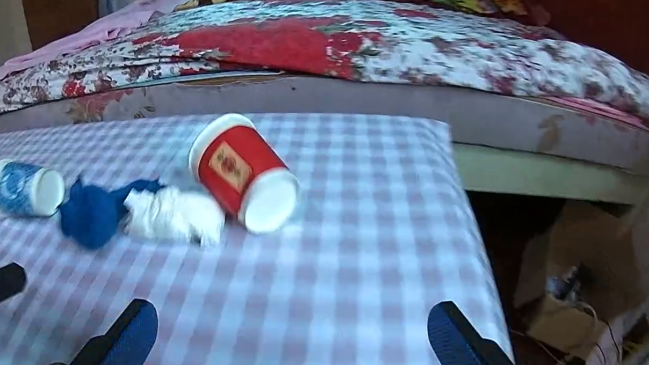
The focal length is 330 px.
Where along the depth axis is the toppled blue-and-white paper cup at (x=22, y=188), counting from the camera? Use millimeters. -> 260 mm
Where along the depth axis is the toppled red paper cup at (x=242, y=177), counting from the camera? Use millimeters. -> 236 mm
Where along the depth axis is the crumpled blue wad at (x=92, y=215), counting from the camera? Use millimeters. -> 236 mm
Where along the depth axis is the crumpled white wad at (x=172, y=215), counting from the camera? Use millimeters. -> 237 mm
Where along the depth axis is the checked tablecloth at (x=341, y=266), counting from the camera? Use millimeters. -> 227 mm
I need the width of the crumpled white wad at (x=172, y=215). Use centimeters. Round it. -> 4 cm
